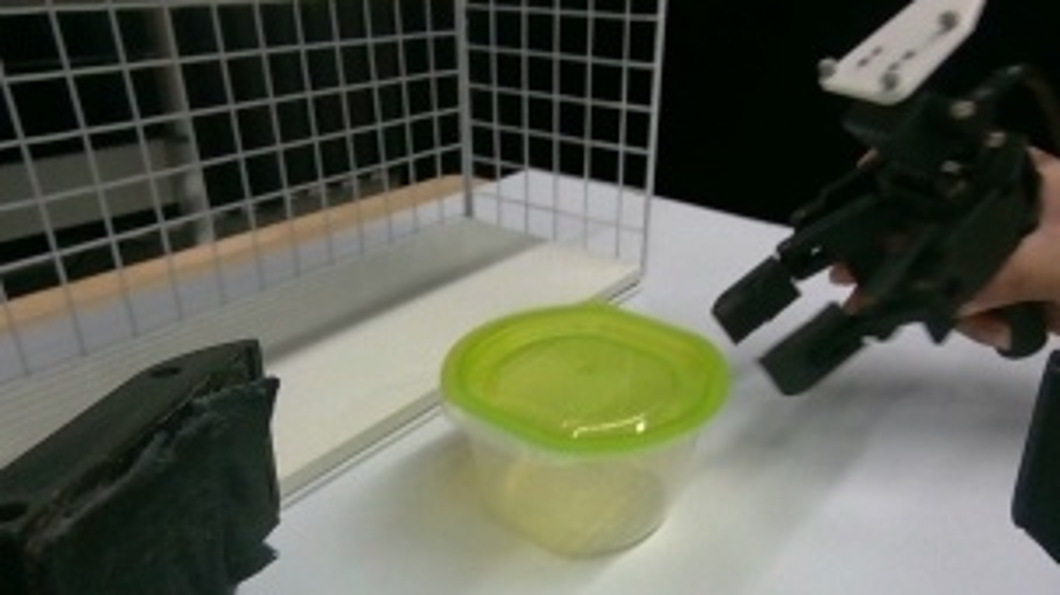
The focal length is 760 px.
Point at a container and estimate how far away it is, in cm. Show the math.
Pixel: (582, 386)
Endpoints: (452, 354), (679, 471)
Apparent span = sqrt((679 - 452)**2 + (471 - 354)**2) = 255 px
Real span ~ 9.5 cm
Distance from the camera = focal length * real span / apparent span = 760 * 9.5 / 255 = 28.3 cm
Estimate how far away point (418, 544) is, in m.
0.29
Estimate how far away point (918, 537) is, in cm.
30.1
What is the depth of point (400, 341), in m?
0.40
